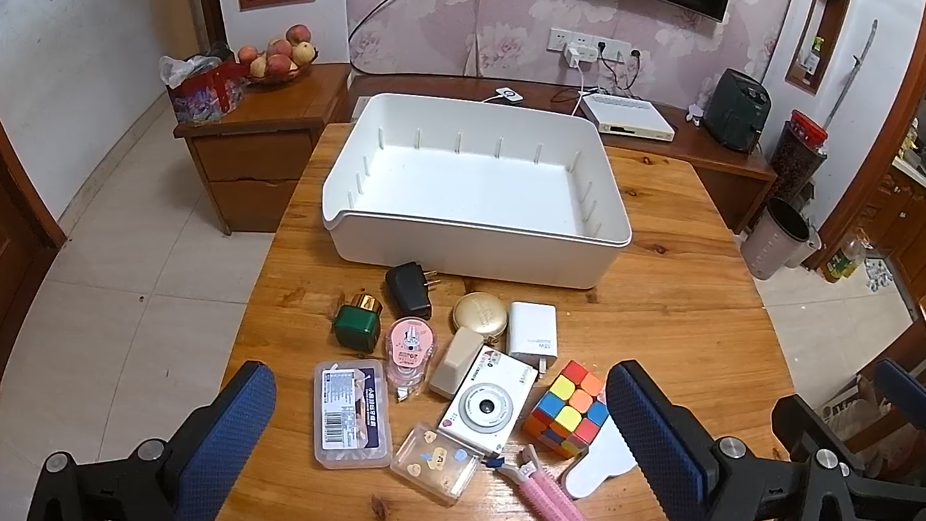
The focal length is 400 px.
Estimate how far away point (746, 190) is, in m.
1.237
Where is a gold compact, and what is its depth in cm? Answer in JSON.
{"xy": [480, 313], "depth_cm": 36.5}
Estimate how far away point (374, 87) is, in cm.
129.7
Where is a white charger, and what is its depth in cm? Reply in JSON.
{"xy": [533, 331], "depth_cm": 34.6}
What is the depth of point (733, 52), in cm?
115.1
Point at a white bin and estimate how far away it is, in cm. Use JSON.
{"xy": [475, 188], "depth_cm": 51.1}
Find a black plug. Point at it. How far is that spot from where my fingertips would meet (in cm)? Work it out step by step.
Where the fingertips would meet: pixel (436, 353), depth ~ 13.1 cm
Black plug: pixel (409, 289), depth ~ 37.3 cm
Forward = object depth - fingertip depth = 37.3 - 13.1 = 24.2 cm
Right of the fingertips ~ -2.6 cm
Down from the fingertips ~ 0.2 cm
Straight-line distance = sqrt(forward**2 + right**2 + down**2) = sqrt(24.2**2 + (-2.6)**2 + 0.2**2) = 24.3 cm
